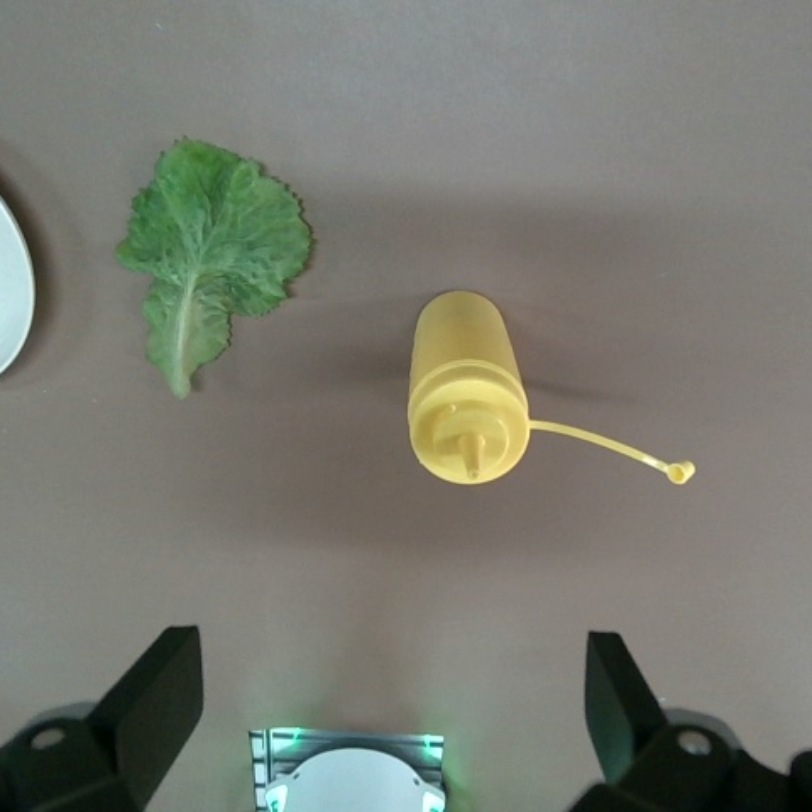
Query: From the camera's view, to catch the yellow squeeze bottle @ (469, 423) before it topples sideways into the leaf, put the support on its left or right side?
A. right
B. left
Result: B
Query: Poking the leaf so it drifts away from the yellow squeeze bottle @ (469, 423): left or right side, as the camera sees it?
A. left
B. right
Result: B
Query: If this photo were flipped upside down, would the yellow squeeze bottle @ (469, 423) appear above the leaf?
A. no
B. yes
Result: B
